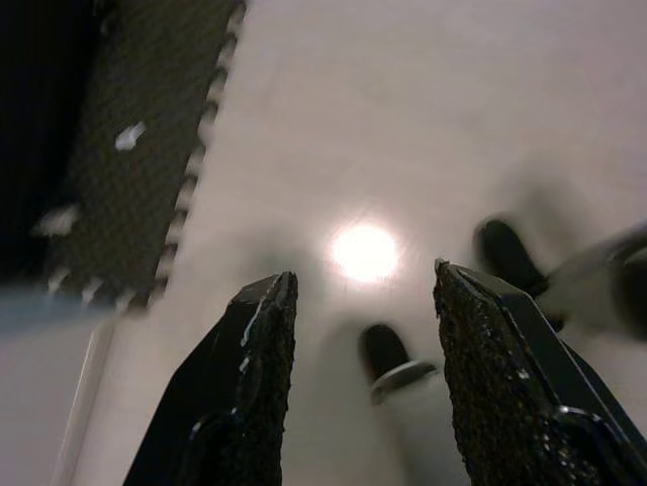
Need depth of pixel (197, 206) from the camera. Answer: 66.6 centimetres
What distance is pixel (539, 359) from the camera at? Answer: 6.4 centimetres
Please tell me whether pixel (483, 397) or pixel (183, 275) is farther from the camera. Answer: Pixel (183, 275)
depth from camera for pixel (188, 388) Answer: 6.5 centimetres
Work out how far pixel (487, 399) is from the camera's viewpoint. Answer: 7.3 centimetres
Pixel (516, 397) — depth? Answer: 6.3 centimetres
